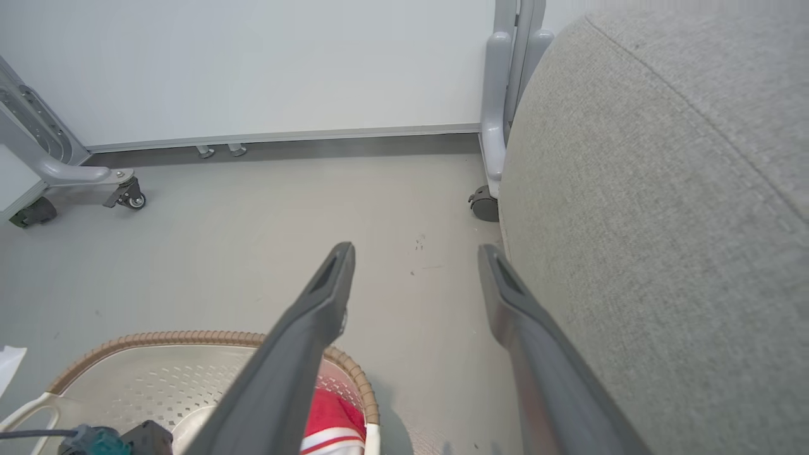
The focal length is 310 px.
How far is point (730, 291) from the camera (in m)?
0.098
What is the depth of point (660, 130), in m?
0.143
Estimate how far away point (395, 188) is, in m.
0.622
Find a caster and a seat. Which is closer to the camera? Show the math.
Caster: at (486, 205), depth ≈ 52.2 cm
Seat: at (664, 189), depth ≈ 13.0 cm
Comparison: 13.0 < 52.2
Closer to the camera: seat
